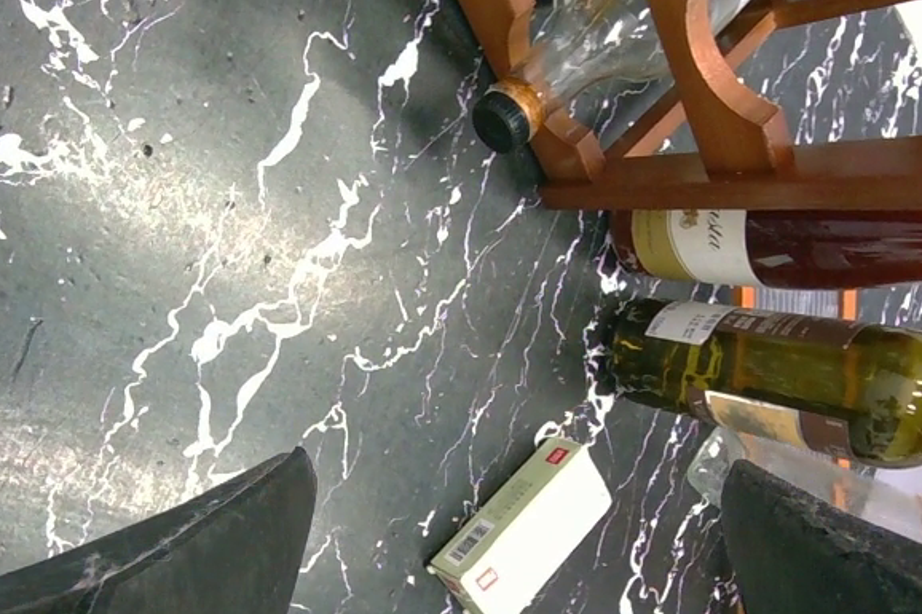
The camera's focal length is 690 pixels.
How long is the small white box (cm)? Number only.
11.5
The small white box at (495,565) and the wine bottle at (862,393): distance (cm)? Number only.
21.4
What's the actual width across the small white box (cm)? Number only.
6.1
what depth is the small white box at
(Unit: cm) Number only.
39.2
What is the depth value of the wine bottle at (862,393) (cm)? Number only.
33.7
